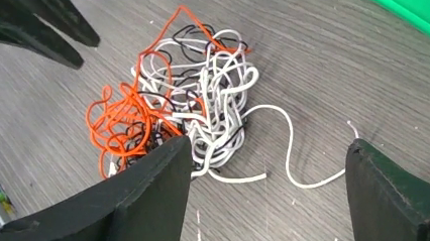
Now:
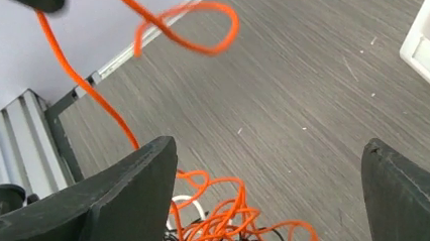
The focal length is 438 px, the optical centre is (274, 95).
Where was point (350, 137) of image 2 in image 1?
[193, 14]
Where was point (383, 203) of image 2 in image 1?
on the gripper
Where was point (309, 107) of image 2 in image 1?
out of view
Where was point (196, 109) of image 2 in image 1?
hidden
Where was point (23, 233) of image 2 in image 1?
on the gripper
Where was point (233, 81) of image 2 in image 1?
out of view
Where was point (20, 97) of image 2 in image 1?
out of view
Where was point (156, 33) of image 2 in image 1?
out of view
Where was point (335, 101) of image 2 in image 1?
out of view
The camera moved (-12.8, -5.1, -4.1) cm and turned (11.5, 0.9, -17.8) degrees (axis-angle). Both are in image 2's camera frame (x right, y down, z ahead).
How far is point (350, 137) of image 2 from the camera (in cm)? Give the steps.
Same point in image 1: (193, 14)
Lens distortion: small
With the camera's turn undone = (193, 14) rotated by (-11.5, -0.9, 17.8) degrees = (203, 80)
Disparity in x = 203 - 350 = -147 px
Pixels from centre = 203 - 274 = -71 px
Depth = (focal length × move right - pixels from centre × move ahead) / disparity = (438 × (-12.8) - (-71) × (-4.1)) / (-147) = (-5606.4 - 291.1) / (-147) = -5897.5 / (-147) = 40.1 cm
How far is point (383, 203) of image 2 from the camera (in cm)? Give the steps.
Same point in image 1: it moves with the camera, so can't triangulate
Estimated depth ≈ 12.1 cm
